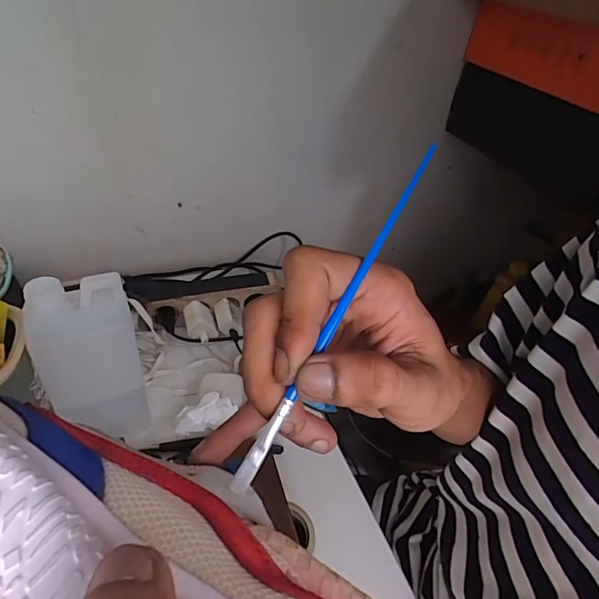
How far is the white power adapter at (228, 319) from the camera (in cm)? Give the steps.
Edge pixels: (227, 297), (227, 335)
Real span across the view: about 5.4 cm
Span in pixels = 335 - 297 = 38 px
Focal length: about 430 px
Distance = focal length * real span / span in pixels = 430 * 5.4 / 38 = 61.1 cm
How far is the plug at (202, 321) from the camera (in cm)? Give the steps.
Edge pixels: (192, 301), (205, 342)
Real span across the view: about 6.1 cm
Span in pixels = sqrt((205 - 192)^2 + (342 - 301)^2) = 43 px
Distance = focal length * real span / span in pixels = 430 * 6.1 / 43 = 61.0 cm
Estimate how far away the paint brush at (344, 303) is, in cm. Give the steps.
Edge pixels: (437, 147), (232, 491)
Real span across the view: about 16.5 cm
Span in pixels = sqrt((437 - 232)^2 + (491 - 147)^2) = 400 px
Distance = focal length * real span / span in pixels = 430 * 16.5 / 400 = 17.7 cm
